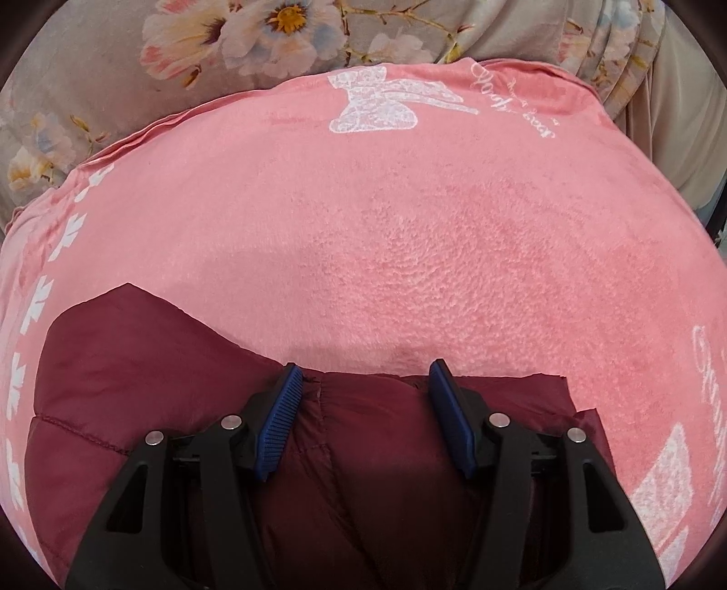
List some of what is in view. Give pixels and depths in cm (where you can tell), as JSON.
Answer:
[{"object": "dark red quilted jacket", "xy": [136, 377]}, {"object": "grey floral sheet", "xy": [205, 58]}, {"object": "pink fleece blanket", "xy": [409, 236], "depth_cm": 19.1}]

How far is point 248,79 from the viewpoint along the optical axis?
1.215ft

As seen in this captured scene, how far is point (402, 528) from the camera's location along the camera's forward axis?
7.4cm

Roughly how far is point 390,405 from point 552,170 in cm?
30.0

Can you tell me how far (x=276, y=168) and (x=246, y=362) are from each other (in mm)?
210

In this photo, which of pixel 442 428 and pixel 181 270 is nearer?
pixel 442 428

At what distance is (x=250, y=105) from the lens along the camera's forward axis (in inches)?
13.79

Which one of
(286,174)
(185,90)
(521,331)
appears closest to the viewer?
(521,331)

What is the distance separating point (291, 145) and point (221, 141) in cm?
12.2

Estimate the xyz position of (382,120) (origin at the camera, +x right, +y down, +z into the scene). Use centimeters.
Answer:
(2.4, -21.5, 29.7)

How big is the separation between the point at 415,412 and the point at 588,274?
6.91 inches

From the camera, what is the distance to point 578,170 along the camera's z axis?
24.0 centimetres

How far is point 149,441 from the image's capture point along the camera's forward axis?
62mm

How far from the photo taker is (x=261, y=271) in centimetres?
18.8

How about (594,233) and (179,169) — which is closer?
(594,233)

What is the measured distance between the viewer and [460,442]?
3.07 inches

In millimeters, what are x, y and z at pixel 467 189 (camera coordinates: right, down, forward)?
(89, -91, 217)

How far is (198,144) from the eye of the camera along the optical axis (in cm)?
31.5
